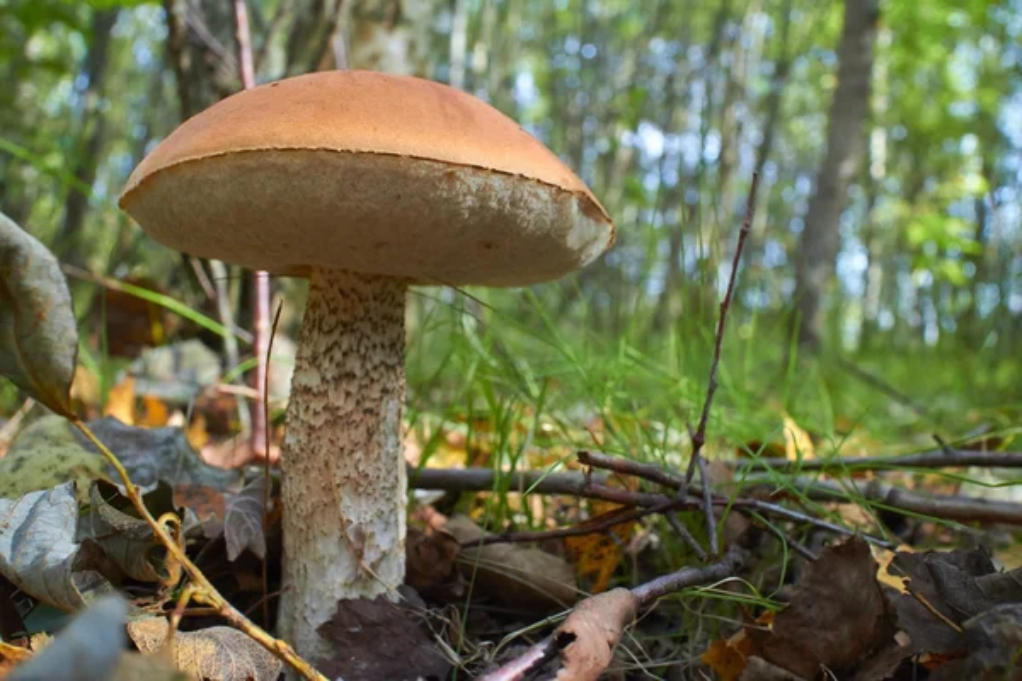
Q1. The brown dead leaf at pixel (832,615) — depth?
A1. Approximately 18.7 cm.

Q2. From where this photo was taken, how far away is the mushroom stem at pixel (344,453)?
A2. Approximately 21.9 cm.

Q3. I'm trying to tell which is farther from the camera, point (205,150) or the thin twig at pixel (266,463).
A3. The thin twig at pixel (266,463).

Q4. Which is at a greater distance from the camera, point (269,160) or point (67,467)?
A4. Point (67,467).

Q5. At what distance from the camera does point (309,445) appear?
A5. Approximately 21.9 cm.

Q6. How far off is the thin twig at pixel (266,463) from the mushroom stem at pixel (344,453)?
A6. Approximately 2.0 cm.

